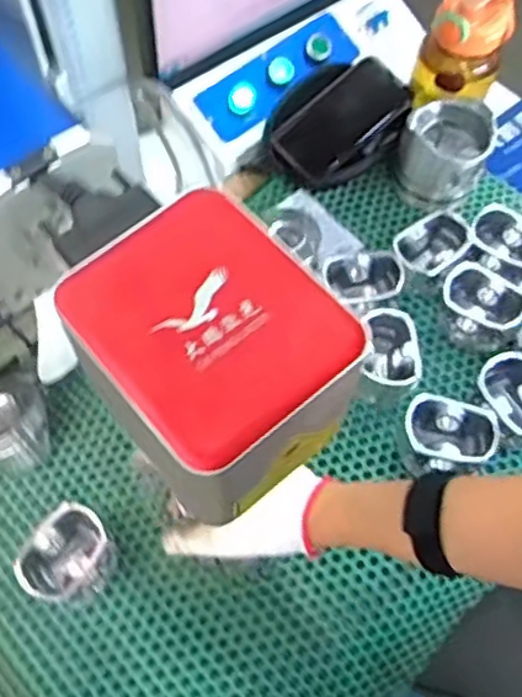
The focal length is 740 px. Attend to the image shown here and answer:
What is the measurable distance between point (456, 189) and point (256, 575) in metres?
0.440

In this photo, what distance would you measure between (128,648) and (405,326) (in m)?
0.374

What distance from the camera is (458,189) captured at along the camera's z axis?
800mm

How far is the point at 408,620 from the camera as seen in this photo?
0.634m

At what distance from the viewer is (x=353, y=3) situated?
942 millimetres

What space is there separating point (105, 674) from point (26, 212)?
0.385 m

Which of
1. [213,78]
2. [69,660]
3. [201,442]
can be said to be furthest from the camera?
[213,78]

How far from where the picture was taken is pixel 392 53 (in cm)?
93.6

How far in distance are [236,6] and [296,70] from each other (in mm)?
300

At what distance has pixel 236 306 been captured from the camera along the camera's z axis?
13.09 inches

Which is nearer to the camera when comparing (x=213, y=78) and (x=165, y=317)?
(x=165, y=317)

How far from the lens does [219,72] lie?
0.810 meters

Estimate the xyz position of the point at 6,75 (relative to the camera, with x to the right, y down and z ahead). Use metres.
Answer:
(-0.150, -0.160, 0.422)

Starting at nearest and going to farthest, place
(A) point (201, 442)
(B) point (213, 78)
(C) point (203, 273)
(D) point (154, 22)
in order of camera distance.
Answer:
1. (A) point (201, 442)
2. (C) point (203, 273)
3. (D) point (154, 22)
4. (B) point (213, 78)

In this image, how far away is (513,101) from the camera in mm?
919

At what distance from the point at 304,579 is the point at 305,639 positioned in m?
0.047

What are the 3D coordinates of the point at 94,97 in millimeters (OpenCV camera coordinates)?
(-135, -202, 585)

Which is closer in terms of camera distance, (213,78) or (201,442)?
(201,442)

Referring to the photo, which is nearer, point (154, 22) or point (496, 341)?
point (154, 22)

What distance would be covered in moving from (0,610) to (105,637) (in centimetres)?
9.1

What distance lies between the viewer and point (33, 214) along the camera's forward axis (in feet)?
1.334

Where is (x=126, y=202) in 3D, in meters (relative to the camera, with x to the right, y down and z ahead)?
(-0.069, -0.074, 0.372)

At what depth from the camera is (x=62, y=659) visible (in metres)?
0.594
